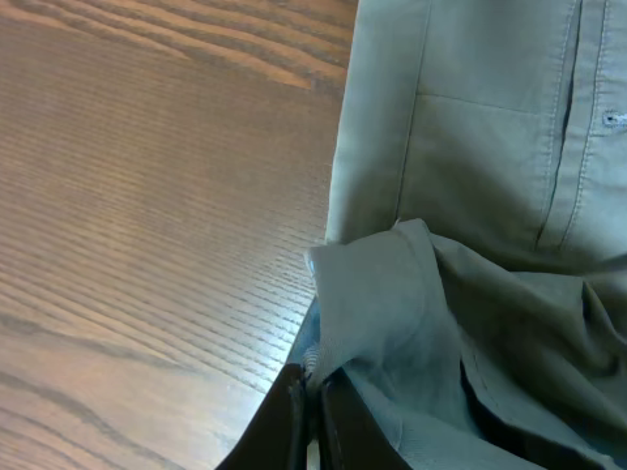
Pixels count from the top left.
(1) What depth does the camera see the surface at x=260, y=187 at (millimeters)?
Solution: About 246 millimeters.
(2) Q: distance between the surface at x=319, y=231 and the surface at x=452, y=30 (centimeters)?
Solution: About 13.3 centimeters.
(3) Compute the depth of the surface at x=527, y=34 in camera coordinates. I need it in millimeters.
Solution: About 229 millimeters.
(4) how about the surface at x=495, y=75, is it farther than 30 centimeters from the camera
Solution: No.
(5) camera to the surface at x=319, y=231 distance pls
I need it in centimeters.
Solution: About 24.3 centimeters.
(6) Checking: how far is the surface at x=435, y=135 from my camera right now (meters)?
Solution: About 0.238 meters.
